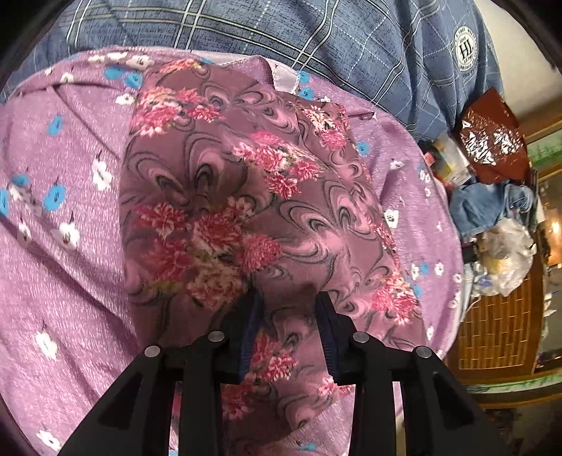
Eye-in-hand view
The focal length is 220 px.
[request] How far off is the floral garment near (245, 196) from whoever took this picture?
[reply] 5.0 inches.
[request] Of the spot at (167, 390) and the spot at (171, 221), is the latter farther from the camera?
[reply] Yes.
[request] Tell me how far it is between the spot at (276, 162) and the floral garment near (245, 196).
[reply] 1.4 inches.
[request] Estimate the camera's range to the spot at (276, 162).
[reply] 5.5 inches.
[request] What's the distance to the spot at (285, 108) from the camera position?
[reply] 6.7 inches.
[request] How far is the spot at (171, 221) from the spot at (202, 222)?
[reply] 0.7 inches.
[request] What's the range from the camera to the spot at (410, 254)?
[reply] 9.8 inches.
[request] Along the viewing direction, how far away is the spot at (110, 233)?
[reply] 4.0 inches.
